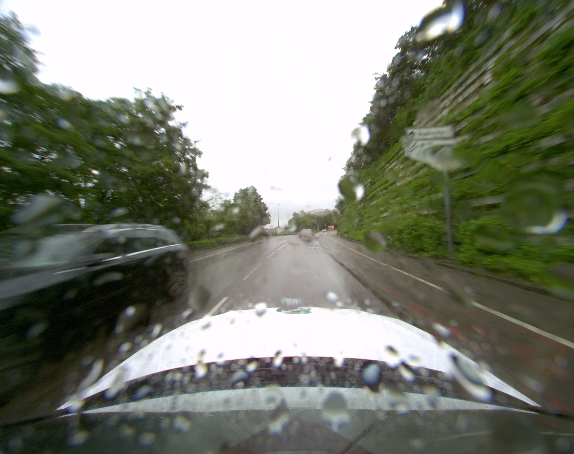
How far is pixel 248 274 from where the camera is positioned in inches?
274

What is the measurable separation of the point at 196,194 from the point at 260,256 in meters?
4.71

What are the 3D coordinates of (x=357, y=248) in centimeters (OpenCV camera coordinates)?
(398, 136, 1294)

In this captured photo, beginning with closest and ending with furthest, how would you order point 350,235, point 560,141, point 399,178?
point 560,141 < point 399,178 < point 350,235

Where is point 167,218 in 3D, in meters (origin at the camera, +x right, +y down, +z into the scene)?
(-6.95, -0.43, 12.06)

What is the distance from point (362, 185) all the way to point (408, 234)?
18.4m

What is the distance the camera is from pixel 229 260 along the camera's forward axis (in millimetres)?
10183

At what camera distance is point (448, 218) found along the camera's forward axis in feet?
26.6

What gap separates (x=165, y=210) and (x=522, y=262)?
13241mm

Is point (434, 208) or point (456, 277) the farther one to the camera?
point (434, 208)

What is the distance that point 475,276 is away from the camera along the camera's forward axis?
16.9 ft

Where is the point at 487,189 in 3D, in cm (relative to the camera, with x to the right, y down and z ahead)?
(600, -109, 657)

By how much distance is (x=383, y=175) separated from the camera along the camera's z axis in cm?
2118

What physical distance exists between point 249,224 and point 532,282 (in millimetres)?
25622

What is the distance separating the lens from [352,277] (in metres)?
6.28

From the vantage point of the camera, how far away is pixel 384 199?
16.4 metres

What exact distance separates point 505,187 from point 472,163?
1604mm

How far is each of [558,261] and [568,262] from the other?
191 millimetres

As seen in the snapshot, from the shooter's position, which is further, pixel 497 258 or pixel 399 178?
pixel 399 178

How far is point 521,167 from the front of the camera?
18.8ft

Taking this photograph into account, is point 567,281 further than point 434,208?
No

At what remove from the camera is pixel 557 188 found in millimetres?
4975

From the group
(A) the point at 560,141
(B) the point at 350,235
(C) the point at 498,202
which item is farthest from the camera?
(B) the point at 350,235
